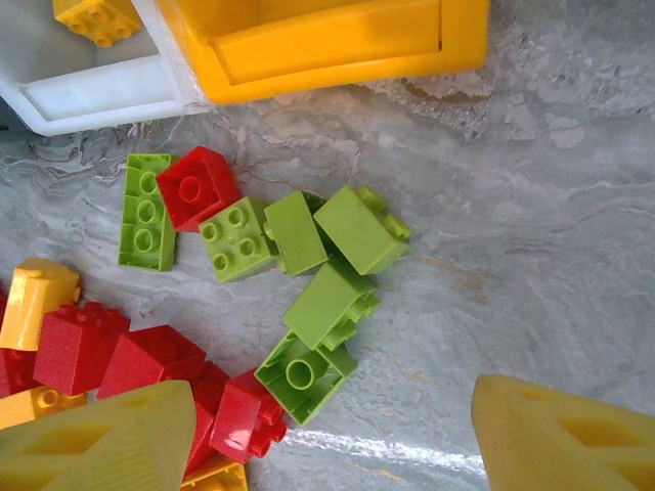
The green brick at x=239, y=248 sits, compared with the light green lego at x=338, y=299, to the left in the photo.
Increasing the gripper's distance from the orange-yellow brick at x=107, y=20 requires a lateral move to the right.
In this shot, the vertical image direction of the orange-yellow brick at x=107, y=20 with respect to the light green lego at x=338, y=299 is up.
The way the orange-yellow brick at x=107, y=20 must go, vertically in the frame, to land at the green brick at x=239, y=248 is down.
